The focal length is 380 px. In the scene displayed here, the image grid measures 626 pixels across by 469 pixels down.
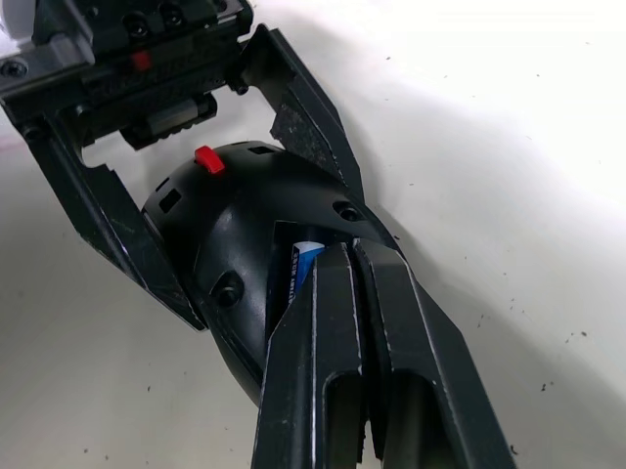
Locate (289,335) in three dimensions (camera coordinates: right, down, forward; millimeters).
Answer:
(-4, 17, 63)

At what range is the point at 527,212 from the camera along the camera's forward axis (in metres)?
0.130

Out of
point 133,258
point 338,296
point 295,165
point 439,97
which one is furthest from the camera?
point 439,97

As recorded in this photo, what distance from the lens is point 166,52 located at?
0.116 metres

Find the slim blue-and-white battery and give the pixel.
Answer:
(302, 272)

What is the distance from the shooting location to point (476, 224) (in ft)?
0.424

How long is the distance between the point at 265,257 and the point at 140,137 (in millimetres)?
76

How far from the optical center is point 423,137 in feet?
0.505

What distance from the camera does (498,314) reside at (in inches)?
4.38

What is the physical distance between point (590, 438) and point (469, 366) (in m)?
0.060

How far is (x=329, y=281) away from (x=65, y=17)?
0.098m

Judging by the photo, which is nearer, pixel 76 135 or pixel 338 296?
pixel 338 296

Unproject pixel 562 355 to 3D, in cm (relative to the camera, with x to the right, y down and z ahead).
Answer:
(6.8, 3.4, 10.3)

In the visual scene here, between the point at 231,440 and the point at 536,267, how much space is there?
0.102m

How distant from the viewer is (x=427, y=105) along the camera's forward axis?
16.5cm

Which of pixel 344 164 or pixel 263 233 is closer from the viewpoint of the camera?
pixel 263 233

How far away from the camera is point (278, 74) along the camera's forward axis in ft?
0.449

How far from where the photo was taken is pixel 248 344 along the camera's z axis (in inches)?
3.68
